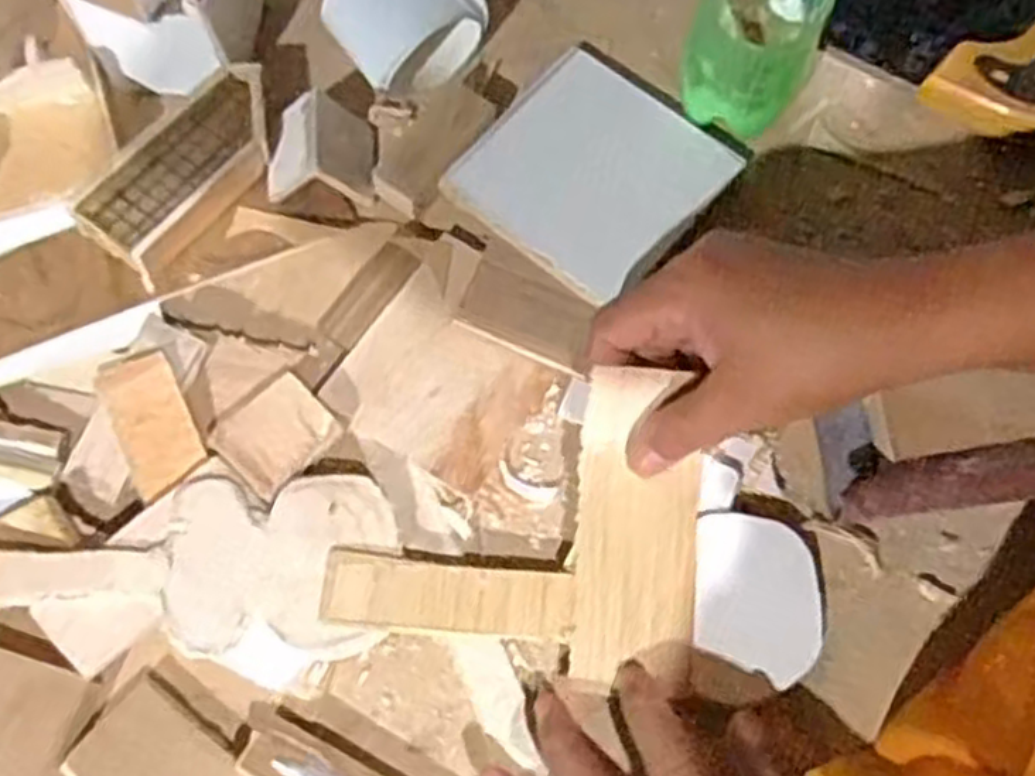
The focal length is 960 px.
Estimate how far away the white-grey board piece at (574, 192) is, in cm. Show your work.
Opposite edges: (663, 97), (517, 253)
True size ≈ 9.9 cm
Size in pixels = sqrt((663 - 517)^2 + (253 - 97)^2) = 214 px
Distance from the camera = focal length * true size / size in pixels = 960 * 9.9 / 214 = 44.4 cm
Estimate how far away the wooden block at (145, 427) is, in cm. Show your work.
Opposite edges: (126, 358), (177, 486)
True size ≈ 5.8 cm
Size in pixels = sqrt((177 - 126)^2 + (486 - 358)^2) = 138 px
Distance from the camera = focal length * true size / size in pixels = 960 * 5.8 / 138 = 40.3 cm
